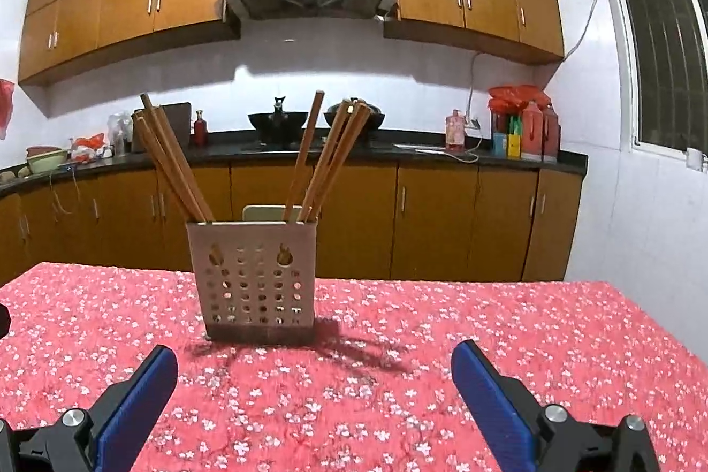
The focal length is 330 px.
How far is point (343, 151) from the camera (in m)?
0.271
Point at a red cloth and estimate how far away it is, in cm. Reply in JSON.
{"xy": [335, 466], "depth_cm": 21.4}
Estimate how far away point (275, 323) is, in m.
0.360
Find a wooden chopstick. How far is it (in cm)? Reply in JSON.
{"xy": [341, 116], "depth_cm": 25.4}
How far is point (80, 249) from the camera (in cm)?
158.7
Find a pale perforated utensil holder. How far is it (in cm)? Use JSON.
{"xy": [254, 271], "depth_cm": 33.6}
